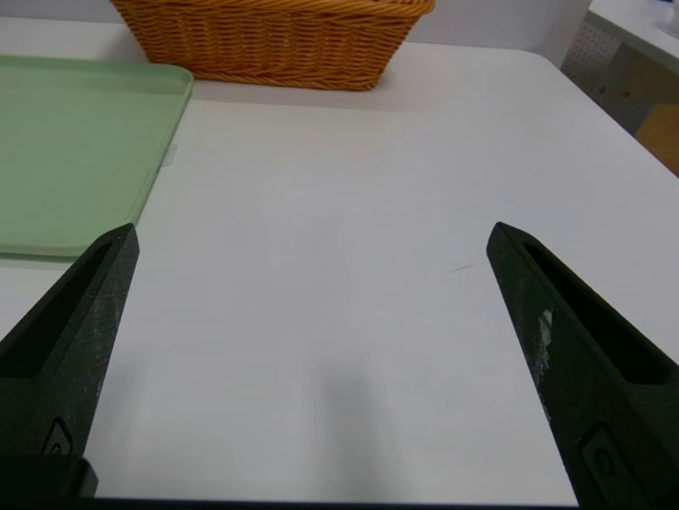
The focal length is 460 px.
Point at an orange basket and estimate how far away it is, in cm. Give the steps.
Location: (291, 43)
Edge pixels: (141, 45), (399, 45)
Size in pixels = 399 - 141 = 258 px
Real size ≈ 23.9 cm
Depth = focal length · real size / size in pixels = 460 · 23.9 / 258 = 42.6 cm
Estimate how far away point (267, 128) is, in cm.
39.0
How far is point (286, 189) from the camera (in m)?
0.324
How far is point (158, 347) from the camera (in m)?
0.223
